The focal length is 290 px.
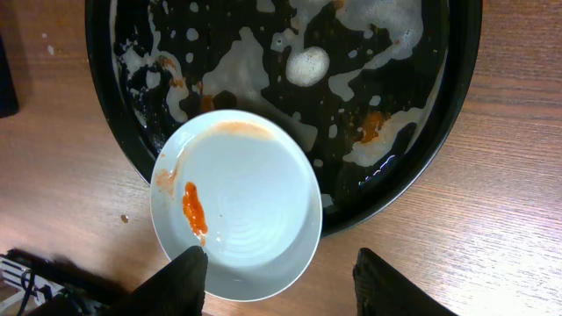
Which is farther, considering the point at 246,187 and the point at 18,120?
the point at 18,120

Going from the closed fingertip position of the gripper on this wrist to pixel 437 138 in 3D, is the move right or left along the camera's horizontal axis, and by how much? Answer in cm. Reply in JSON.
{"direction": "right", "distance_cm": 12.0}

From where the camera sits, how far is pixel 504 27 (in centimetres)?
19.8

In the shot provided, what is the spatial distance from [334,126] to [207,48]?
146 mm

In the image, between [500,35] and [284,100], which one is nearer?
[500,35]

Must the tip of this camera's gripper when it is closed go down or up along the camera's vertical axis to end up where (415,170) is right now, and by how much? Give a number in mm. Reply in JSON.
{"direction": "up", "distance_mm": 24}

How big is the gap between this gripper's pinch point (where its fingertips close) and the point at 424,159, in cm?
17.2

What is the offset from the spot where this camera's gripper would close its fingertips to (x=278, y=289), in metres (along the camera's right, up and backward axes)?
(0.001, -0.087, -0.168)

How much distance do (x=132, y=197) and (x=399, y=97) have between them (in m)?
0.340

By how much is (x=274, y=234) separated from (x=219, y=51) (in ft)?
0.615

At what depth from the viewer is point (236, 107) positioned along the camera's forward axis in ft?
0.933

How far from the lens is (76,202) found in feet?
1.371

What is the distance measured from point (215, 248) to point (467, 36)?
0.951ft

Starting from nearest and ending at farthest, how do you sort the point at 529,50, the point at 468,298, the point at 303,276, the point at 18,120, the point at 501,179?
the point at 529,50
the point at 501,179
the point at 468,298
the point at 303,276
the point at 18,120

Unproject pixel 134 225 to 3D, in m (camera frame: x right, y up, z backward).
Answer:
(-0.195, -0.092, -0.385)

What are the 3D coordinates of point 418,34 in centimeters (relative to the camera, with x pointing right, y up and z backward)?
(10.6, 9.3, -21.4)

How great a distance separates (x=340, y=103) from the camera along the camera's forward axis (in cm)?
24.7

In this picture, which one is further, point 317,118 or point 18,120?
point 18,120

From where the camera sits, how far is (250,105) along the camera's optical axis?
27.9 cm

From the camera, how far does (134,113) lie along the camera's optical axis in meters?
0.332

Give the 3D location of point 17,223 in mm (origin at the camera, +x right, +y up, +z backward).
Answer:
(-455, -115, -492)

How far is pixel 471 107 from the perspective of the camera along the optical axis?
0.217m

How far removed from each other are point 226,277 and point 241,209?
7.5 cm

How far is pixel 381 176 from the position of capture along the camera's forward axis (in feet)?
0.820

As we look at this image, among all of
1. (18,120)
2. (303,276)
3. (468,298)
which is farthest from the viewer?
(18,120)

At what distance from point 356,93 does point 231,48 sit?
0.125m

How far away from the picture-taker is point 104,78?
1.042 ft
